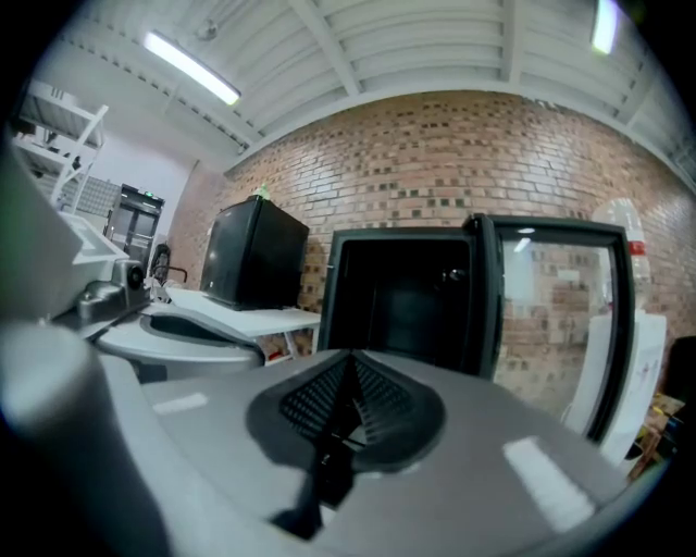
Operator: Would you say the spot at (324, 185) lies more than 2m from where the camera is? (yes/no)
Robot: No
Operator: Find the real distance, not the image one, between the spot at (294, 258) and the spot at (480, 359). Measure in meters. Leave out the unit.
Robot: 0.840
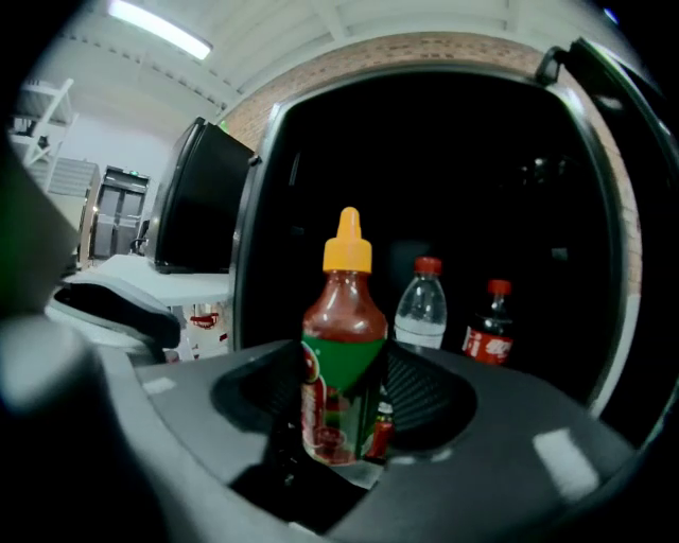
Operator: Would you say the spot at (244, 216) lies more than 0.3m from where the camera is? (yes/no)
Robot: No
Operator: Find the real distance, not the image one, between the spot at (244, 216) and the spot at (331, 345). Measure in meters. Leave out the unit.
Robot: 0.154
